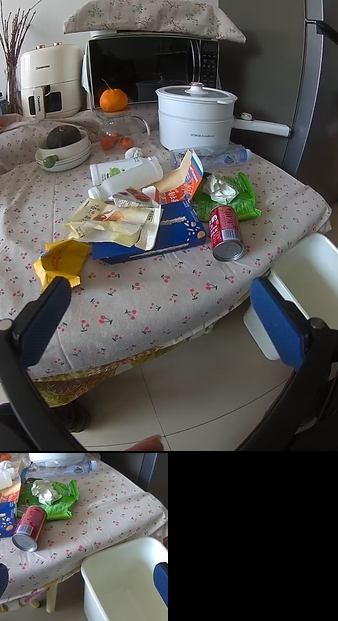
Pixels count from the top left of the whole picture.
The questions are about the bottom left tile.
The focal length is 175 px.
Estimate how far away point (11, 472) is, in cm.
49.9
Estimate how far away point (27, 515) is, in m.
0.330
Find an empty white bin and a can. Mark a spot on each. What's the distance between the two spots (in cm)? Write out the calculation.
Empty white bin: at (125, 589), depth: about 51.2 cm
Can: at (29, 527), depth: about 30.8 cm
Offset across the image: about 32.2 cm
Depth offset = 51.2 - 30.8 = 20.4 cm
Total distance = sqrt(offset across the image^2 + depth offset^2) = sqrt(32.2^2 + 20.4^2) = 38.1 cm
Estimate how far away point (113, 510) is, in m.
0.427
